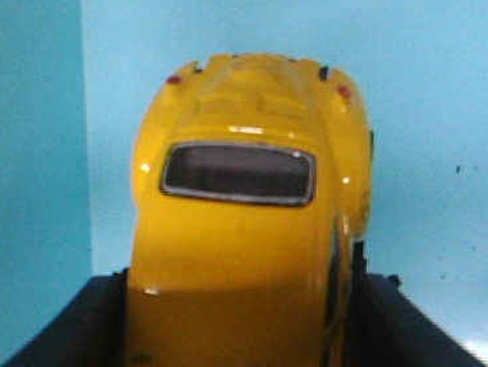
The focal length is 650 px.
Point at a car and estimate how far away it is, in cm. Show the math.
Location: (253, 159)
Edges: (128, 280), (348, 290)
Size in the image = √((348 - 128)² + (290 - 280)²) = 220 px
Real size ≈ 3.7 cm
Distance = focal length · real size / size in the image = 650 · 3.7 / 220 = 10.9 cm
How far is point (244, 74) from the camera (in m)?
0.12
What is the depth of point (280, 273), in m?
0.10
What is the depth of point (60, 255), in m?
0.25
